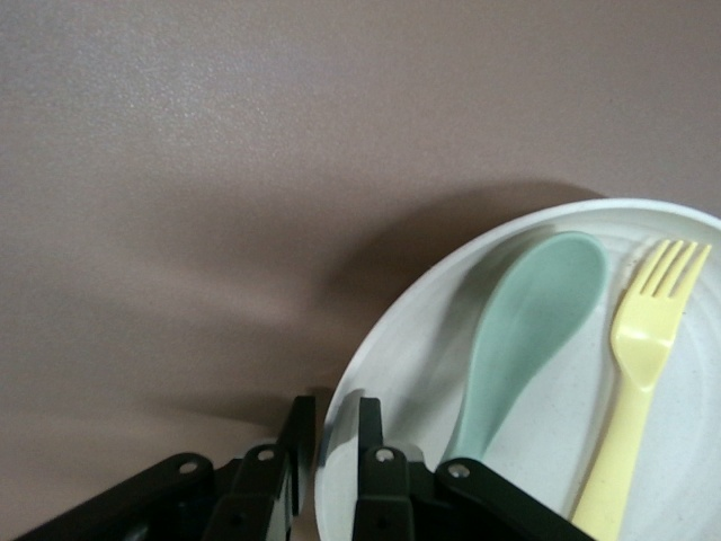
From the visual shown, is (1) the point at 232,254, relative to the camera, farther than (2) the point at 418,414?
No

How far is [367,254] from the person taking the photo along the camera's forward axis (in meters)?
0.159

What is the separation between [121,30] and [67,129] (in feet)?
0.113

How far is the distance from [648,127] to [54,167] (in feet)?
0.684

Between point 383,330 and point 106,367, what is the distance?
0.099 meters

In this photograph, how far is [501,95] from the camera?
0.153 m

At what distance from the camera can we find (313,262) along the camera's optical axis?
6.16 inches

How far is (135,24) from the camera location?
13.1 centimetres

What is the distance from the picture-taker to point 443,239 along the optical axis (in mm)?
162

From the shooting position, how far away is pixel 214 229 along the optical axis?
14.8 centimetres

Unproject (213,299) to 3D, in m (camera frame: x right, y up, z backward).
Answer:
(-0.053, -0.008, -0.154)

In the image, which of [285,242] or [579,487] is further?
[579,487]

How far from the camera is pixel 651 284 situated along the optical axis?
167mm

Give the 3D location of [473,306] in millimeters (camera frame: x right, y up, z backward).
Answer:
(42, -12, -167)

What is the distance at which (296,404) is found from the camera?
0.153 meters

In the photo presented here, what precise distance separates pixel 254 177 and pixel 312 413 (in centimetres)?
8.4
